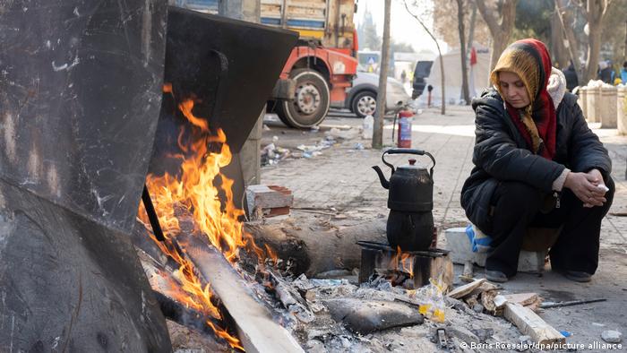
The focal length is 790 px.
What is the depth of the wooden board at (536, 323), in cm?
371.9
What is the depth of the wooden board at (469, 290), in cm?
413.7
